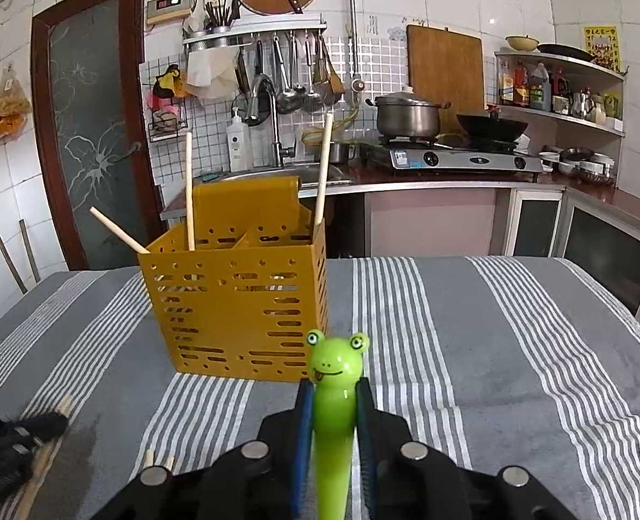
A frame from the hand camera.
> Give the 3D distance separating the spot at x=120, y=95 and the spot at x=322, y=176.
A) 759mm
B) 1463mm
B
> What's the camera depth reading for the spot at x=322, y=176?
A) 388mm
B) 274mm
B
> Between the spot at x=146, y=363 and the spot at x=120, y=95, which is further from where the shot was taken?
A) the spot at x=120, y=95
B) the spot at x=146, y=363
A
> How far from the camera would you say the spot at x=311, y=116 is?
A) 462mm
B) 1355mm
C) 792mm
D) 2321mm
B
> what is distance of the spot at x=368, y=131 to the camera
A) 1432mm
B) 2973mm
A
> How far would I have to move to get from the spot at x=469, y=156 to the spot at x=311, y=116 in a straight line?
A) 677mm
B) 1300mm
A
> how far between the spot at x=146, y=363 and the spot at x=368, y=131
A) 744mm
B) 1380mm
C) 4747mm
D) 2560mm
B
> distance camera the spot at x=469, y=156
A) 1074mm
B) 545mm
A
